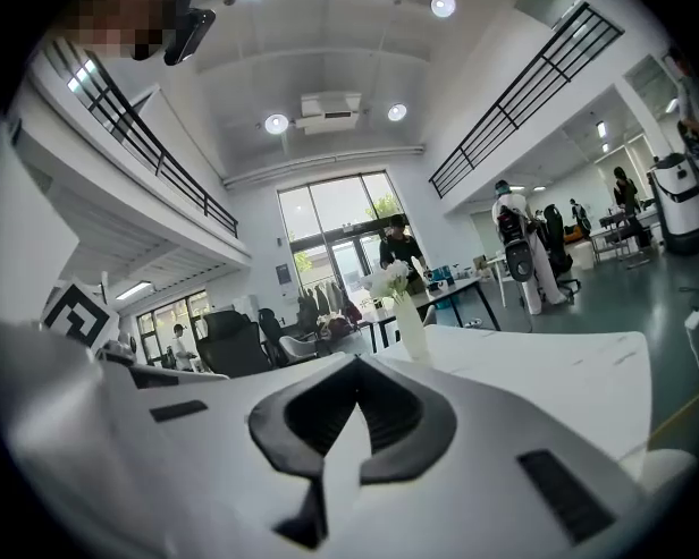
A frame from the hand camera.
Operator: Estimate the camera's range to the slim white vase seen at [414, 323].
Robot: 18.6 inches
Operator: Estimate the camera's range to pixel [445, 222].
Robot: 182.2 inches
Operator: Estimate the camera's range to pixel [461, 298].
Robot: 142.6 inches
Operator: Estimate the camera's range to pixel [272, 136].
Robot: 144.1 inches
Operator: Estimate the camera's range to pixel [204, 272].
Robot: 144.3 inches
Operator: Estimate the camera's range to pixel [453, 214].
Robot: 185.6 inches
